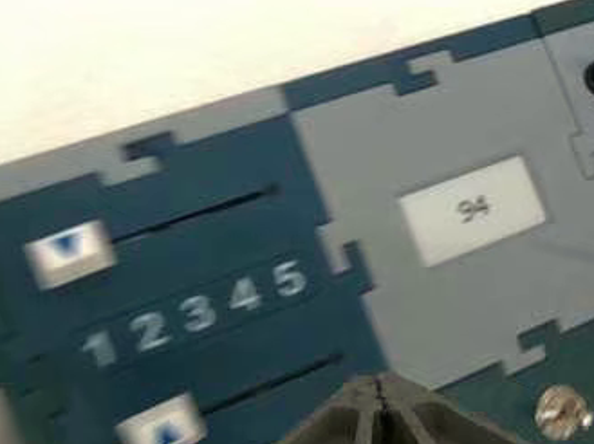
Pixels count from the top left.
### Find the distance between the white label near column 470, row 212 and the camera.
26.5 cm

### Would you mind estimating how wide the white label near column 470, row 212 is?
2.5 cm

